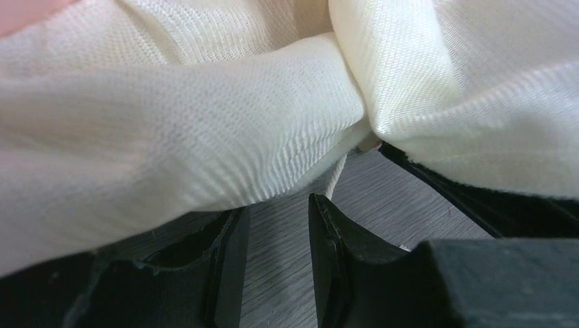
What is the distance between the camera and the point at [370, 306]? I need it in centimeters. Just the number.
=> 5.7
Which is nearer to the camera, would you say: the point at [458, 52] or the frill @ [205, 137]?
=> frill @ [205, 137]
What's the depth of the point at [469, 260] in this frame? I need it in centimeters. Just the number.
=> 3.4
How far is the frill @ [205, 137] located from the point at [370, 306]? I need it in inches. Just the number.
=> 1.8
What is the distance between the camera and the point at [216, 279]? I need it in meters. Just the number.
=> 0.070
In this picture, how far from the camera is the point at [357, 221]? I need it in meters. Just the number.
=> 0.222
